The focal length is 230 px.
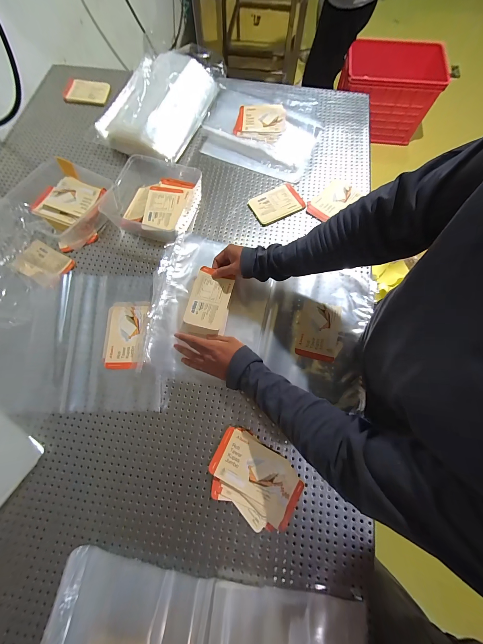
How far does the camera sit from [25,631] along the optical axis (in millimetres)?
354

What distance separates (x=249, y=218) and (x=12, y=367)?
626mm

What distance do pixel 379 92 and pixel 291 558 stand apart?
2.298 metres

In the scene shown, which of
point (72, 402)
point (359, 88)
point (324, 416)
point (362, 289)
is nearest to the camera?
point (324, 416)

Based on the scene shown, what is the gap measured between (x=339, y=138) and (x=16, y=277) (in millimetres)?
927

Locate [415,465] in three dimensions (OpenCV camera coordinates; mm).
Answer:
(168, 139, 222)

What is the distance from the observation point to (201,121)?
2.171 feet

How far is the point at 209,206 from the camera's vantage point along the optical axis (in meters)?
0.618

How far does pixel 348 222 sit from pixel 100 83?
2.992 ft

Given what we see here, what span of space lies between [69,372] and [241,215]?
21.39 inches

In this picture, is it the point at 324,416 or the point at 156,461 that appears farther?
the point at 156,461

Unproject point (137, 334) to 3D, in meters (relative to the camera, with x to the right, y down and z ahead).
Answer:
(-0.230, 0.027, 0.508)

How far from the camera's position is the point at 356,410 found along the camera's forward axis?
452 millimetres

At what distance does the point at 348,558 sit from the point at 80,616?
432 mm

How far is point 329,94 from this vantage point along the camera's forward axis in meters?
0.716

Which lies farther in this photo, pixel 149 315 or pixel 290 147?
pixel 290 147

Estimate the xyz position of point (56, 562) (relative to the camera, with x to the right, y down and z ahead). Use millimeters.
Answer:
(-313, 408, 390)

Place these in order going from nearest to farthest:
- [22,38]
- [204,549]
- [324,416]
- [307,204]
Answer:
[324,416] → [204,549] → [307,204] → [22,38]

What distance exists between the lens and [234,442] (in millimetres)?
440

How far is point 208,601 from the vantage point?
0.372 m

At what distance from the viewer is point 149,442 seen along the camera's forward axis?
0.453 meters

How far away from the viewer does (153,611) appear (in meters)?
0.361

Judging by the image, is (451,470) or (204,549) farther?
(204,549)
